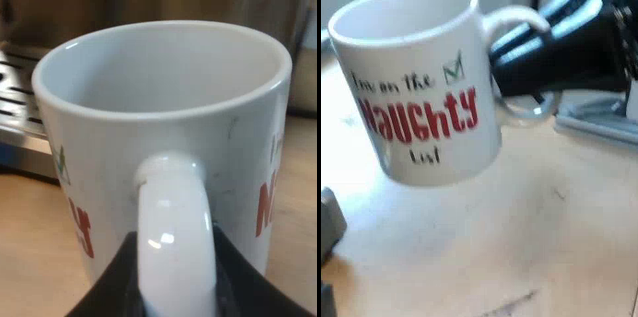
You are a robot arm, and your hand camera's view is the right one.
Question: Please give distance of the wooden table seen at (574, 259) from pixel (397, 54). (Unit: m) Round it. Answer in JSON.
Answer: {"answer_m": 0.27}

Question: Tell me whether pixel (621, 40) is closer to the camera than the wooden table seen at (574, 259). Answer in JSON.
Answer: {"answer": true}

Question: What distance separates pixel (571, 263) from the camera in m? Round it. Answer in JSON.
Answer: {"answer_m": 0.47}

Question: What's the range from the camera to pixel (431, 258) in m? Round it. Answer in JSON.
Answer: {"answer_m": 0.47}

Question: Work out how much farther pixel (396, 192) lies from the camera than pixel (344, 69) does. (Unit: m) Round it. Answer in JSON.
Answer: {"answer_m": 0.24}

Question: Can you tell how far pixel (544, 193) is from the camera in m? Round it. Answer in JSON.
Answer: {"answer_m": 0.55}

